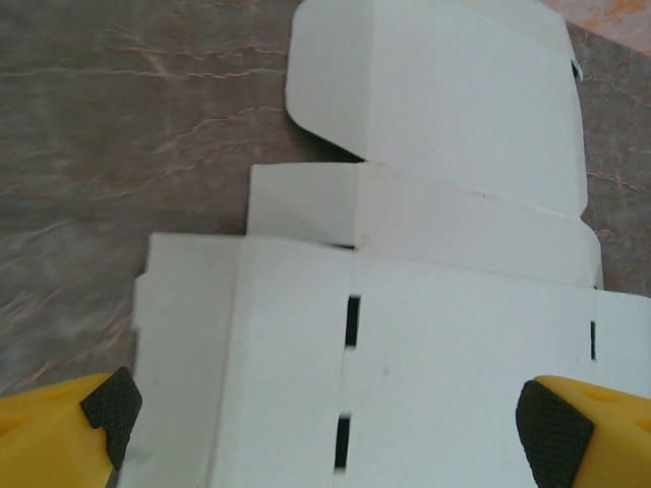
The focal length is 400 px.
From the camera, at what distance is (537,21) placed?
240 millimetres

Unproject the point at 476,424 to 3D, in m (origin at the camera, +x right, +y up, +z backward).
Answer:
(0.068, -0.079, -0.174)

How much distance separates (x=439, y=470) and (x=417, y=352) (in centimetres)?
5.0

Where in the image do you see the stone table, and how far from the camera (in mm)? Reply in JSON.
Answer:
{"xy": [121, 131], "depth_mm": 154}

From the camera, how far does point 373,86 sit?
0.19 m

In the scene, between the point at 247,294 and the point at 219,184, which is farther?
the point at 219,184

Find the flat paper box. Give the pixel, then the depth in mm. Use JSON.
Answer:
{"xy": [438, 337], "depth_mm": 170}

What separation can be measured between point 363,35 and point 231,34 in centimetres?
6.3

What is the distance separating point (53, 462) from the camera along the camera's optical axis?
6.7 cm

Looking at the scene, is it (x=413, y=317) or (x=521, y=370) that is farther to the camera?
(x=521, y=370)

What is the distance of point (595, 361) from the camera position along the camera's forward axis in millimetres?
209

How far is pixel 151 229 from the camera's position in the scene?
0.15 meters

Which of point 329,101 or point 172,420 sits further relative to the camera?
point 329,101

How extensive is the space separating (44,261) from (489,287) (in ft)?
0.60

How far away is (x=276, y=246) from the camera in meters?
0.14

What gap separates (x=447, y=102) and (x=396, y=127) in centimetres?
3.7

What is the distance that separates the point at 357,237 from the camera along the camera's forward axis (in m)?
0.16

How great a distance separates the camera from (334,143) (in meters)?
0.19

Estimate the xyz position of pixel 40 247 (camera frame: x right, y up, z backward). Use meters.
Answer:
(-0.099, -0.001, -0.140)
